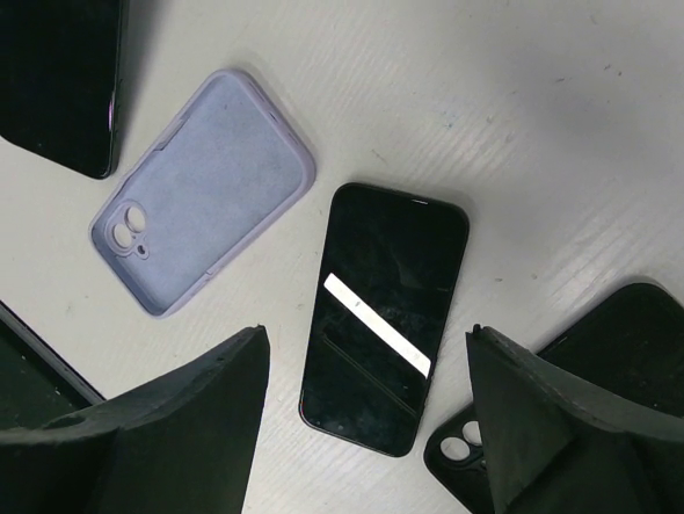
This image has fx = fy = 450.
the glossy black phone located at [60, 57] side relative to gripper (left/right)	left
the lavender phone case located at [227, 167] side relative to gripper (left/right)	left
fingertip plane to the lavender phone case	12.5 cm
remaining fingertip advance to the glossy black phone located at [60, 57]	17.0 cm
